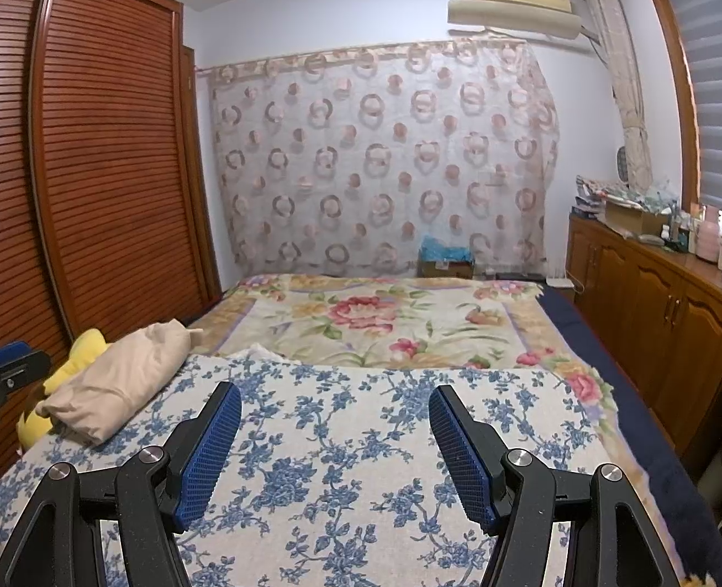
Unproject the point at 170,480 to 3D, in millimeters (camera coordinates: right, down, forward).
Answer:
(-44, 44, 62)

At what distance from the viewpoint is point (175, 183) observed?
3.823 feet

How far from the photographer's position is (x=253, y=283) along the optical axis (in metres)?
1.509

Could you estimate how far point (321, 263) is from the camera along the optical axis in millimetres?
2267

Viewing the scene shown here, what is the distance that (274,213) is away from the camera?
218.3cm

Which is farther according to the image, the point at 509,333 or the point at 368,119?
the point at 368,119

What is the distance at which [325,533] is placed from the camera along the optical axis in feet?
0.740

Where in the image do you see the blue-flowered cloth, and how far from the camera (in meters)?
(372, 457), 0.306 meters

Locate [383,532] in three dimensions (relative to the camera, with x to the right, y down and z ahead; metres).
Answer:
(0.022, 0.192, 0.226)

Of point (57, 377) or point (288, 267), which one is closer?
point (57, 377)

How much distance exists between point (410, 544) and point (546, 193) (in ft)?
7.253

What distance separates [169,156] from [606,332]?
2.234m

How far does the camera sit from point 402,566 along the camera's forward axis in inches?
7.64

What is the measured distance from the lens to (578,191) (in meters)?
1.840

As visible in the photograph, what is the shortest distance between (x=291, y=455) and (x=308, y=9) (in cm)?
244.9

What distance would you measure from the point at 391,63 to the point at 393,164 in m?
0.659

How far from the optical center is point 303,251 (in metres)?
2.254

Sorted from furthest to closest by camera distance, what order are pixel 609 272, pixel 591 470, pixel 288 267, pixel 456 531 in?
pixel 288 267 > pixel 609 272 > pixel 591 470 > pixel 456 531
